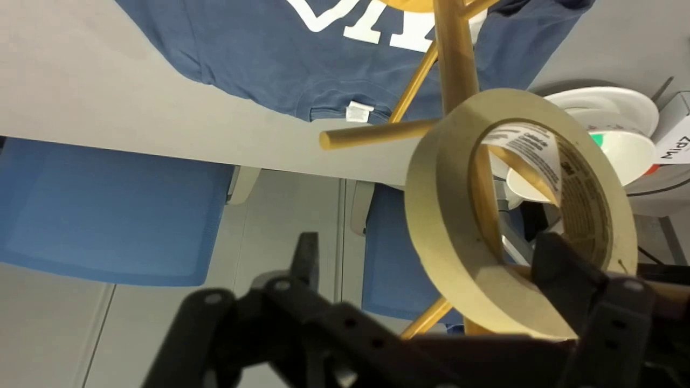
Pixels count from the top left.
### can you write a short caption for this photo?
a robot gripper reaches toward a roll of tape by a wooden peg stand.

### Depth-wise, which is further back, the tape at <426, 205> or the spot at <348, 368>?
The tape at <426, 205>

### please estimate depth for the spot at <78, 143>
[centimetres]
68.0 cm

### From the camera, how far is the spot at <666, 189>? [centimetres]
69.4 cm

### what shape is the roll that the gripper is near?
it's a round ring with a big hole in the middle.

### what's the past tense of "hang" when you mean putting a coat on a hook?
hung

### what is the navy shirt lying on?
the navy shirt is lying on a light grey table.

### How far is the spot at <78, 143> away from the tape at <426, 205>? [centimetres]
72.3 cm

